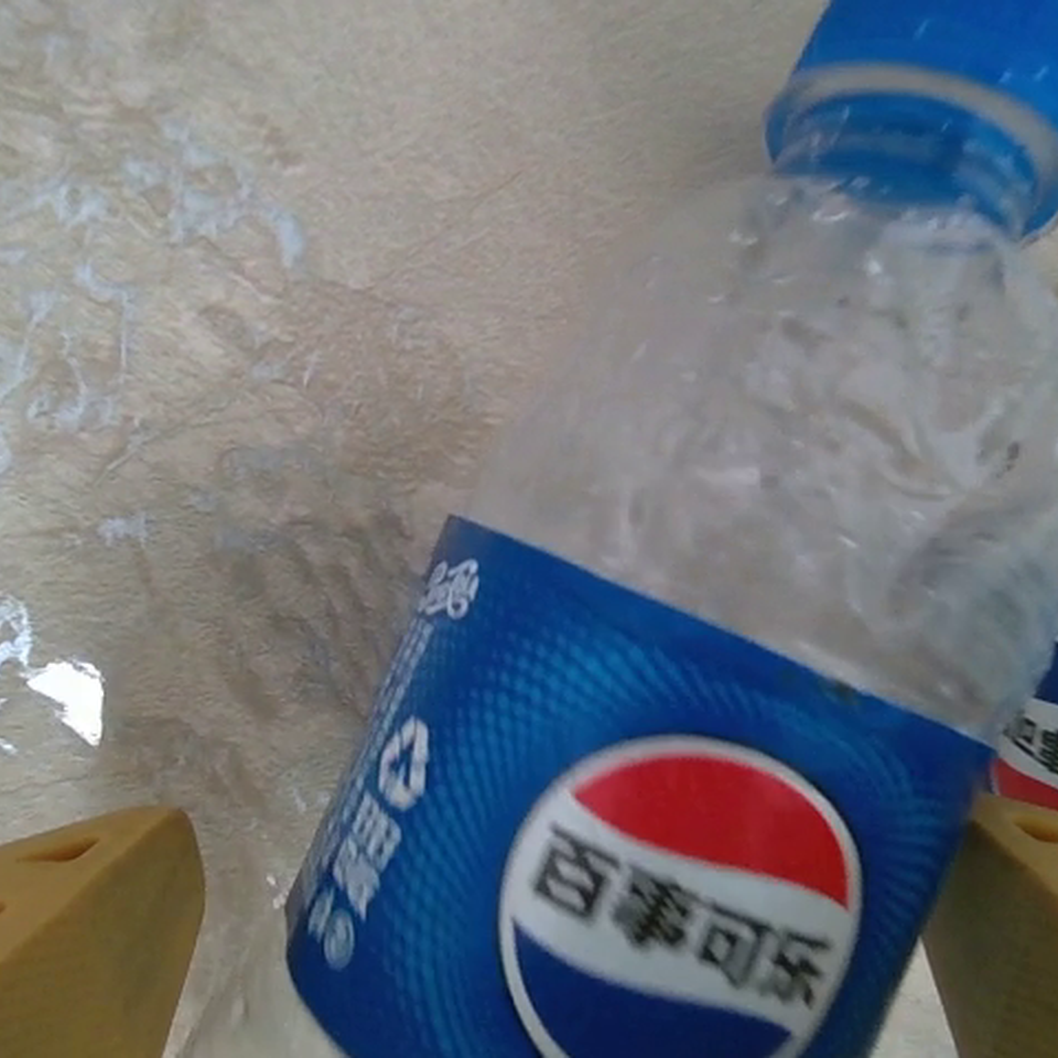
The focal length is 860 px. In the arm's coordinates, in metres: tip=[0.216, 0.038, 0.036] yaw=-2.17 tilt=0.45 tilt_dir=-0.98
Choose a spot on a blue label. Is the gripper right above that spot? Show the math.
Blue label: pixel (616, 836)
Spot straight below the gripper: (547, 836)
Gap right in the picture ≈ -0.001 m
Gap up in the picture ≈ 0.012 m
Picture right, in the arm's axes = (cos(yaw), sin(yaw)) = (cos(-2.17), sin(-2.17)) = (-0.564, -0.826)
Picture up, in the arm's axes = (-sin(yaw), cos(yaw)) = (0.826, -0.564)
Move = gap right × picture right + gap up × picture up = -0.001 × (-0.564, -0.826) + 0.012 × (0.826, -0.564) = (0.010, -0.006) m
Goal = tip + move = (0.216, 0.038) + (0.010, -0.006) = (0.226, 0.032) m
Distance to move = √(0.010² + (-0.006)²) = 0.012 m
Lined up (within 0.02 m)? 0.012 < 0.02, so yes
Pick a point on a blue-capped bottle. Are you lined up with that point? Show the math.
Blue-capped bottle: pixel (748, 600)
Spot straight below the gripper: (547, 836)
Gap right in the picture ≈ 0.010 m
Gap up in the picture ≈ 0.029 m
Picture right, in the arm's axes = (cos(yaw), sin(yaw)) = (cos(-2.17), sin(-2.17)) = (-0.564, -0.826)
Picture up, in the arm's axes = (-sin(yaw), cos(yaw)) = (0.826, -0.564)
Move = gap right × picture right + gap up × picture up = 0.010 × (-0.564, -0.826) + 0.029 × (0.826, -0.564) = (0.018, -0.025) m
Goal = tip + move = (0.216, 0.038) + (0.018, -0.025) = (0.234, 0.013) m
Distance to move = √(0.018² + (-0.025)²) = 0.031 m
Lined up (within 0.02 m)? 0.031 ≥ 0.02, so no
